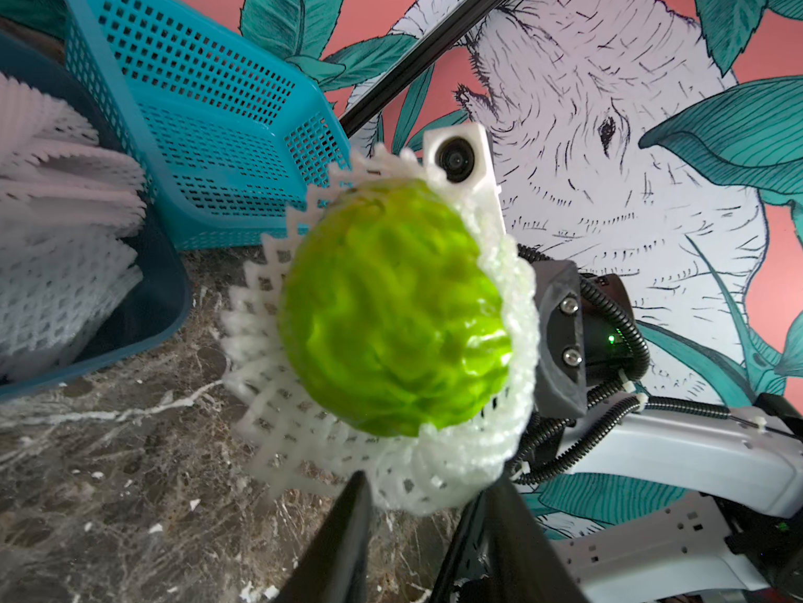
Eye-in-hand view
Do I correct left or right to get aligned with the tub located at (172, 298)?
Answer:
Left, that's it.
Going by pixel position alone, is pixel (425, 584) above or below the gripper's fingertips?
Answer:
Pixel (425, 584) appears below the gripper's fingertips in the image.
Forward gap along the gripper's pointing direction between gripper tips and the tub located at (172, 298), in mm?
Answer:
Roughly 188 millimetres ahead of the tips.
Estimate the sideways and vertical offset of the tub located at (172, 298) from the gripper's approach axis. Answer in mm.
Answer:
You'd move 205 millimetres to the left and 48 millimetres down.
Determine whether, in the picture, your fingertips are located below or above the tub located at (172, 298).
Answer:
In the picture, the fingertips are below the tub located at (172, 298).
